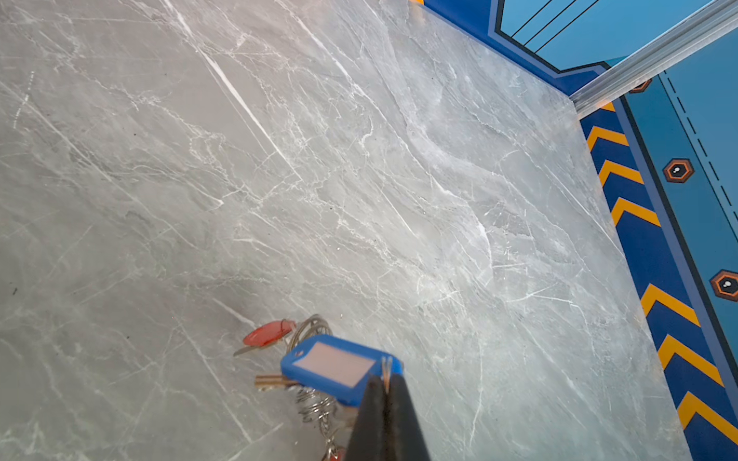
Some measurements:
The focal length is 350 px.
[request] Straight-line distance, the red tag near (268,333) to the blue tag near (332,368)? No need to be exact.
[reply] 15 centimetres
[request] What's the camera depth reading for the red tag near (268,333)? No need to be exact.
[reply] 26 centimetres
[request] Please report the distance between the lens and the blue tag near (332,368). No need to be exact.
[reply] 12 centimetres
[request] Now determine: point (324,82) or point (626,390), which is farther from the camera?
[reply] point (626,390)
